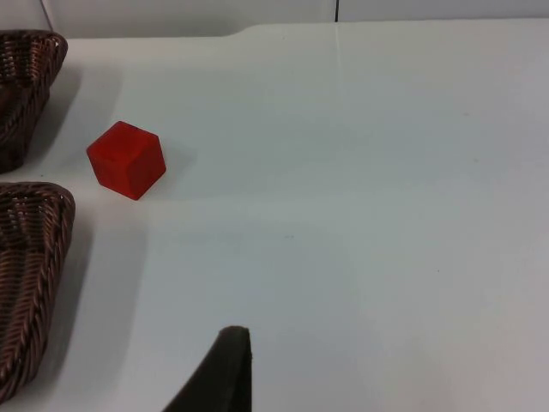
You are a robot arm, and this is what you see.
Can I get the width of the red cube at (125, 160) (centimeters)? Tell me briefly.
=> The red cube at (125, 160) has a width of 6.7 centimeters.
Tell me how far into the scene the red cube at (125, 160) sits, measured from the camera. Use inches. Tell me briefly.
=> From where the picture was taken, the red cube at (125, 160) is about 19.4 inches away.
